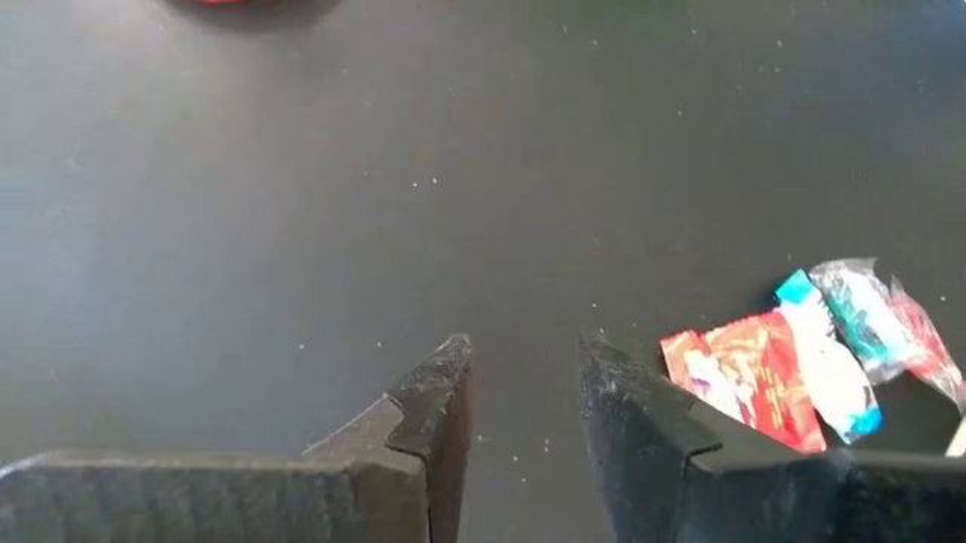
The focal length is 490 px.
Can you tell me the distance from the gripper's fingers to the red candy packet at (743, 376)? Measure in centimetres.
20.8
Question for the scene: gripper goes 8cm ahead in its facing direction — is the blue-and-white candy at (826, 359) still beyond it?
yes
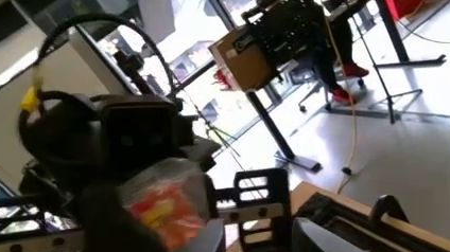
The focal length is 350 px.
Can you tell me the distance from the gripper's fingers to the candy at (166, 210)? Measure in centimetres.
3.9
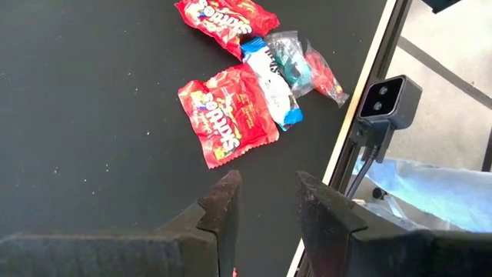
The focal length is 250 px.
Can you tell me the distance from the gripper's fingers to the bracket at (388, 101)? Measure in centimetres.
19.1
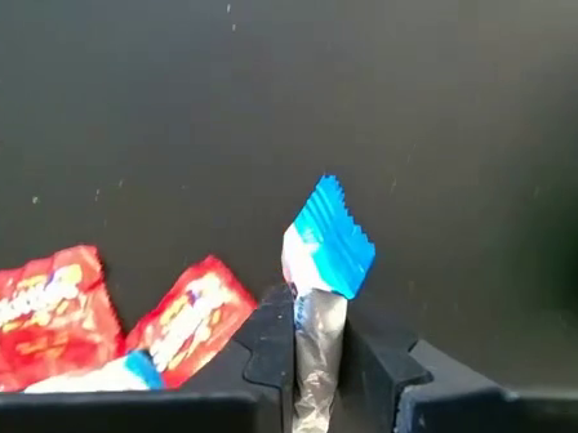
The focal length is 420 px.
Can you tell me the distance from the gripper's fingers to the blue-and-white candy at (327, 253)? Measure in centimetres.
2.9
